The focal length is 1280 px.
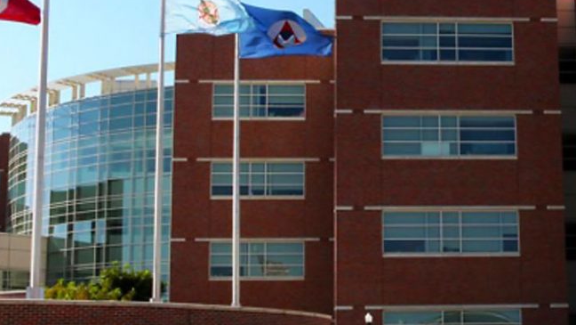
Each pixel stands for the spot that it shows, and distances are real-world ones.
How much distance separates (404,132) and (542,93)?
6.12 metres

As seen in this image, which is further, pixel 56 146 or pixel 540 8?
pixel 56 146

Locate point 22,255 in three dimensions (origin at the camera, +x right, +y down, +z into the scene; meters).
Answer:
(-14.67, 5.18, 70.18)

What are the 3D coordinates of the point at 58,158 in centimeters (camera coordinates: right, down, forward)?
(-1337, -25, 7385)

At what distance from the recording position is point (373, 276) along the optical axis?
54.5 metres

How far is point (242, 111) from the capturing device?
58.9 meters

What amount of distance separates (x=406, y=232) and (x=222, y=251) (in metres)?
8.51

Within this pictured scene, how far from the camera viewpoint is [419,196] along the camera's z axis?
180 feet

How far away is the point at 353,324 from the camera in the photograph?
54168 mm

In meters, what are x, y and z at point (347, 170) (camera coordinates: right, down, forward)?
(2.51, 0.34, 54.88)

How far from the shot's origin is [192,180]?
5799 centimetres

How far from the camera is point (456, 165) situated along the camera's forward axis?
55132 millimetres

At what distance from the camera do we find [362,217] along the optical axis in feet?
180

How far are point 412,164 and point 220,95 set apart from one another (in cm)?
968

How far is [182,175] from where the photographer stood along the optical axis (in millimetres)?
57954

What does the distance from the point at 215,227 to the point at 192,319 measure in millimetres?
26156

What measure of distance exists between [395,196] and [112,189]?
21.4 metres

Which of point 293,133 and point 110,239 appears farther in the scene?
point 110,239

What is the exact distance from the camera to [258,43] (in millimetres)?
41271

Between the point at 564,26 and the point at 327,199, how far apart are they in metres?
13.9

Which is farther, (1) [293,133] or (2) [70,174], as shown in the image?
(2) [70,174]
